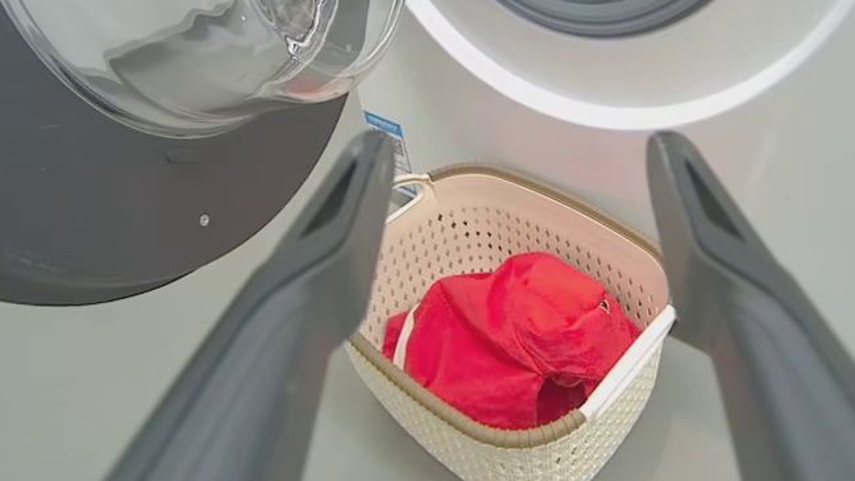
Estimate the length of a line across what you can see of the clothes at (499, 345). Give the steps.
True span ~ 12.7 cm
Endpoints: (450, 405), (567, 264)
Apparent span = sqrt((567 - 450)**2 + (405 - 264)**2) = 183 px
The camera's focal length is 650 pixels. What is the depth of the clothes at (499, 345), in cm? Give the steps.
Distance = focal length * true span / apparent span = 650 * 12.7 / 183 = 45.1 cm
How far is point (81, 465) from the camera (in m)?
0.504
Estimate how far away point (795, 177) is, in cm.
40.1
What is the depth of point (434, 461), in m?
0.480
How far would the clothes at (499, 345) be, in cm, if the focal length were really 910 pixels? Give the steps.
Distance = focal length * true span / apparent span = 910 * 12.7 / 183 = 63.2 cm
